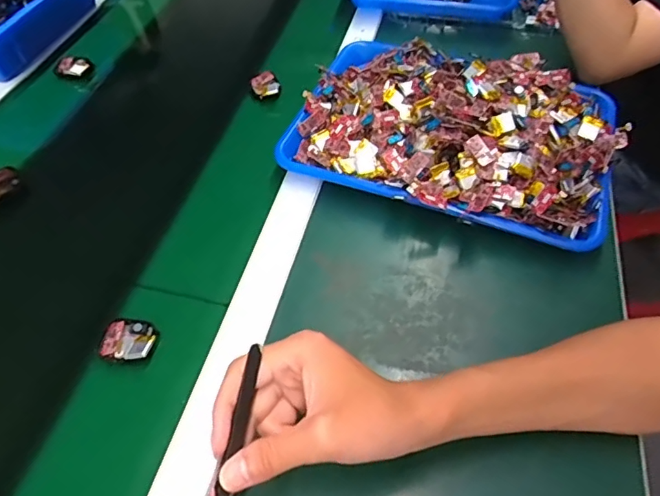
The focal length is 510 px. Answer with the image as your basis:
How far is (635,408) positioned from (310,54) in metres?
0.555

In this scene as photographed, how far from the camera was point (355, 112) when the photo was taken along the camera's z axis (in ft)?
1.825

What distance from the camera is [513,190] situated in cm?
45.4

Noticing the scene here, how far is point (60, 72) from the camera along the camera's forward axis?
66.9 centimetres

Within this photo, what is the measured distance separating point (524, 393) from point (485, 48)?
542 millimetres

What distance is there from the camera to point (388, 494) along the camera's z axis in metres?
0.362

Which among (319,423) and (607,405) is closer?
(319,423)

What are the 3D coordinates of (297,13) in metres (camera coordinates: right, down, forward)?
(-0.045, -0.323, 0.691)

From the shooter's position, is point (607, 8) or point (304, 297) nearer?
point (304, 297)

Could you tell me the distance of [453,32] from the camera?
0.702 m

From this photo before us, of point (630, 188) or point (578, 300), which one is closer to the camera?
point (578, 300)

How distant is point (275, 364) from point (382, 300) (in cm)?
16.0

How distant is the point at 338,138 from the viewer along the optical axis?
530 millimetres

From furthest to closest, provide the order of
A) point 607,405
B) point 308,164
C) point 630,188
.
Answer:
point 630,188
point 308,164
point 607,405

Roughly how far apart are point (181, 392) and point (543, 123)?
1.343 ft

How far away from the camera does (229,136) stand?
23.31 inches

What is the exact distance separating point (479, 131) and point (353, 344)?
230mm

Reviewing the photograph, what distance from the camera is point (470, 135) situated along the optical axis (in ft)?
1.562

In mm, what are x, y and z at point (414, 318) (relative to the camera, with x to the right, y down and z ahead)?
(73, 60, 441)

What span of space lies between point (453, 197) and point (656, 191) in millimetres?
490

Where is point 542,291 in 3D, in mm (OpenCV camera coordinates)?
(193, 39, 463)

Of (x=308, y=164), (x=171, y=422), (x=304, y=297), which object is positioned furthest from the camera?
(x=308, y=164)

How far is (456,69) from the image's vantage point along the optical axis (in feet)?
1.855
